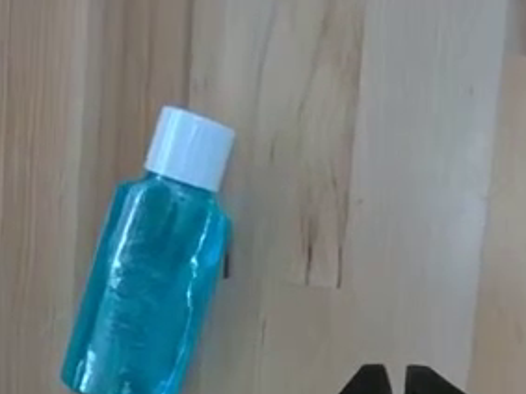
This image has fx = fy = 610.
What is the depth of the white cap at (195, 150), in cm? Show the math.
Real size ≈ 2.2 cm
Endpoints: (153, 136), (225, 160)
Apparent size = √((225 − 153)² + (160 − 136)²) = 76 px
Depth = focal length × real size ÷ apparent size = 610 × 2.2 ÷ 76 = 17.7 cm
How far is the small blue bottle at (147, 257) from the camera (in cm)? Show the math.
Real size ≈ 3.6 cm
Endpoints: (99, 242), (216, 279)
Apparent size = √((216 − 99)² + (279 − 242)²) = 123 px
Depth = focal length × real size ÷ apparent size = 610 × 3.6 ÷ 123 = 17.9 cm
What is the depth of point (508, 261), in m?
0.194
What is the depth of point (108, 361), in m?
0.180
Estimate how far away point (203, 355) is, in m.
0.199
